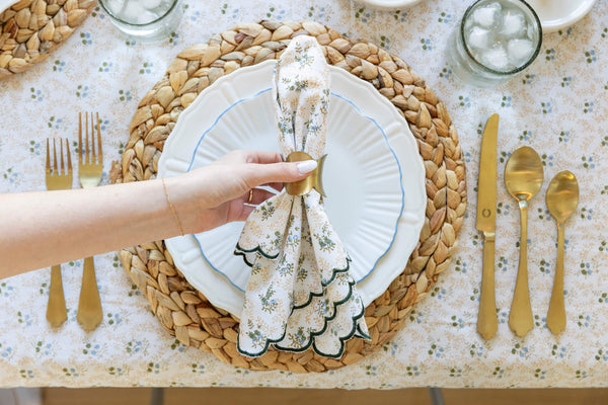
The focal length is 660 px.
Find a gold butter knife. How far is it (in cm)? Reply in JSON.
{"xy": [488, 227], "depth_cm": 70.6}
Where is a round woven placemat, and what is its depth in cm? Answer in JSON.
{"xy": [364, 66], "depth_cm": 70.5}
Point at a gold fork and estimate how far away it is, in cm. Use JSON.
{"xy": [88, 181], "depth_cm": 69.5}
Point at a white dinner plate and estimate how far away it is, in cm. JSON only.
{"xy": [349, 178], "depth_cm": 68.5}
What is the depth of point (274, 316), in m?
0.610
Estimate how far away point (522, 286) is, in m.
0.703
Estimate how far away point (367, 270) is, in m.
0.662
